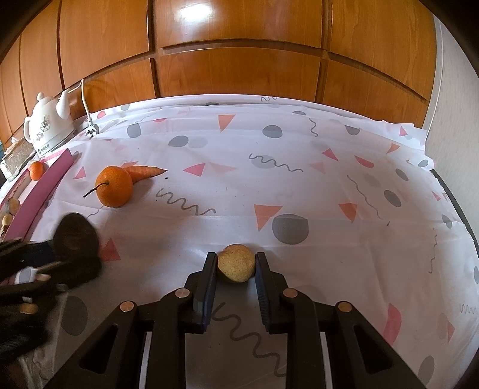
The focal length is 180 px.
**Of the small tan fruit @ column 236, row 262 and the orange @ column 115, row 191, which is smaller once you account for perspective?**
the small tan fruit

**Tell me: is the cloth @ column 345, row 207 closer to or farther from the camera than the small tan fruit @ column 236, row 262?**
farther

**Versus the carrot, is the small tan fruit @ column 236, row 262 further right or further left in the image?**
right

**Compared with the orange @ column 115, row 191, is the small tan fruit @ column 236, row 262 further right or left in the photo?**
right

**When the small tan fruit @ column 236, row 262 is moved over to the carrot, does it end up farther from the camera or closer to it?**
farther

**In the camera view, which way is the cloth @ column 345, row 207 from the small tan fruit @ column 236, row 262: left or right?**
right

